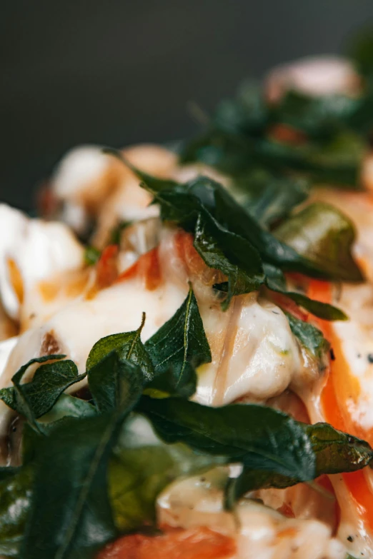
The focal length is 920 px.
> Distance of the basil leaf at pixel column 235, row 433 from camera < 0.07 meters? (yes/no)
No
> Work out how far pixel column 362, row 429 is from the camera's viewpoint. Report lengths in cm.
16.5 centimeters
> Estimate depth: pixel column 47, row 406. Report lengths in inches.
6.2 inches
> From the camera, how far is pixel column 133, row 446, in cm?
14.9 centimeters
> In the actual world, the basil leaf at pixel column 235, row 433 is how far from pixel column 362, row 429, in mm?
27 millimeters
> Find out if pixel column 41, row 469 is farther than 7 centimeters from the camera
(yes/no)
Yes
